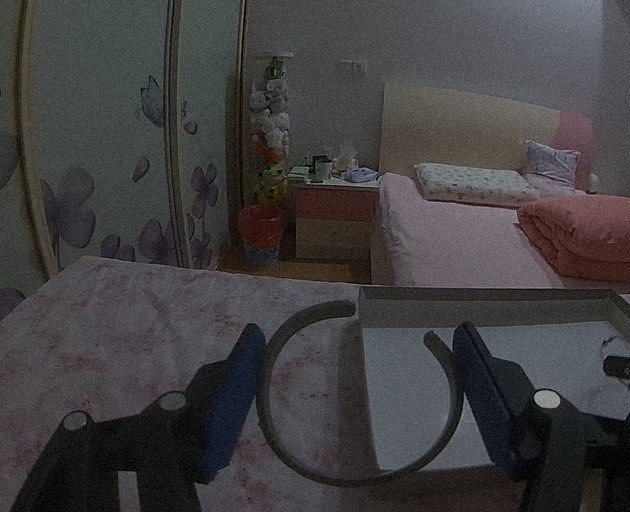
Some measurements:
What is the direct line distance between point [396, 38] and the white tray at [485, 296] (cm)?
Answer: 202.0 centimetres
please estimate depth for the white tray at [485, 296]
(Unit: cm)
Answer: 34.8 centimetres
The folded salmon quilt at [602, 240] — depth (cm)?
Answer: 93.1 centimetres
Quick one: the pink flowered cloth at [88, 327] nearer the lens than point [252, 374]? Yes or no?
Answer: No
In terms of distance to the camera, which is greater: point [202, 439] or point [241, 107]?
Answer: Point [241, 107]
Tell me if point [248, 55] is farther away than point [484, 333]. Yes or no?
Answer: Yes
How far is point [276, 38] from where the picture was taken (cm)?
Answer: 190.8 centimetres
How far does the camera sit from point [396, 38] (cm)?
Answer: 182.9 centimetres
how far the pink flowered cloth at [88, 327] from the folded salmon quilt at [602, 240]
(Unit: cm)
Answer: 136.0 centimetres
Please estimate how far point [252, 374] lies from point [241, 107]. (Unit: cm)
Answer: 215.9 centimetres
